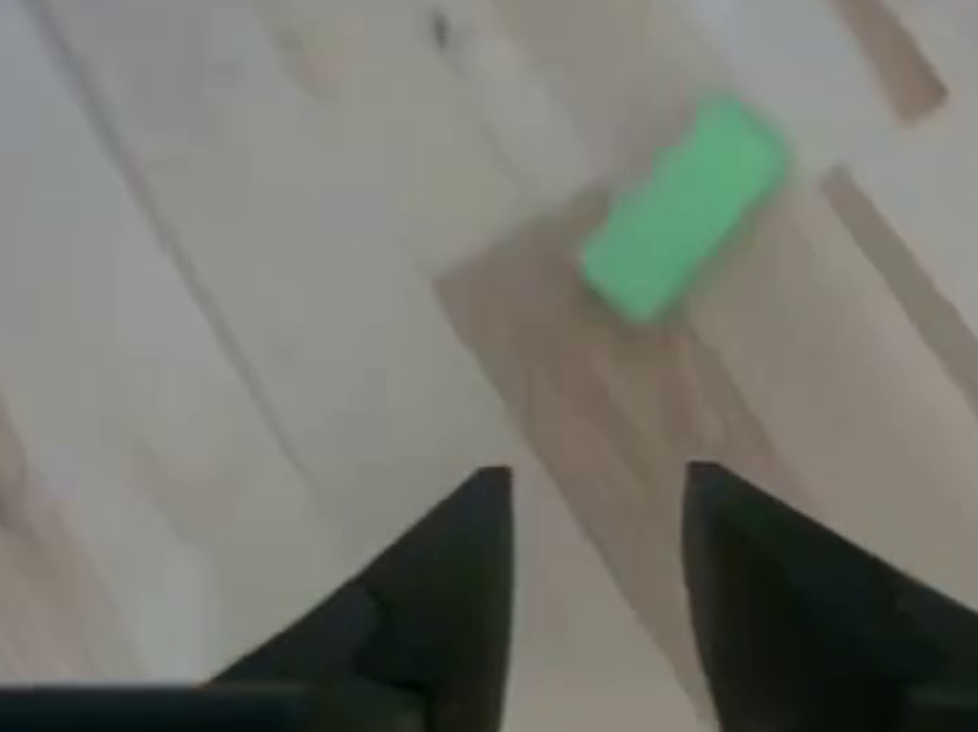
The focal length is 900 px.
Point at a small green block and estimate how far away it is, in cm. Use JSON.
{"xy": [683, 208], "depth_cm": 19.6}
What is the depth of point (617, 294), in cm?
19.2
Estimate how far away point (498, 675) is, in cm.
8.5
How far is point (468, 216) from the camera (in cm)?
20.2
